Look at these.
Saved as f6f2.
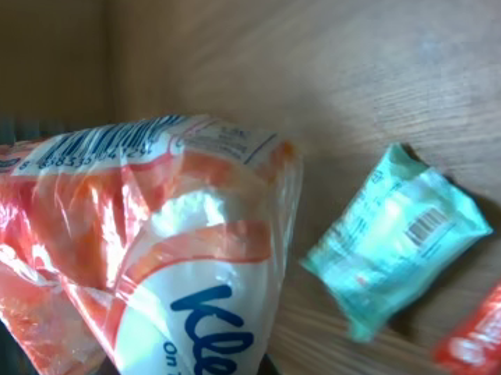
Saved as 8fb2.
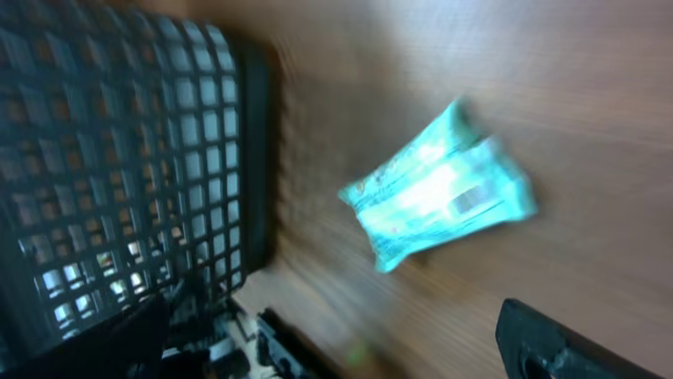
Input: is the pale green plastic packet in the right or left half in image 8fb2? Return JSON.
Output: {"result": "right"}
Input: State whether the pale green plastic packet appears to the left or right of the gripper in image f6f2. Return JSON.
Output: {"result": "right"}
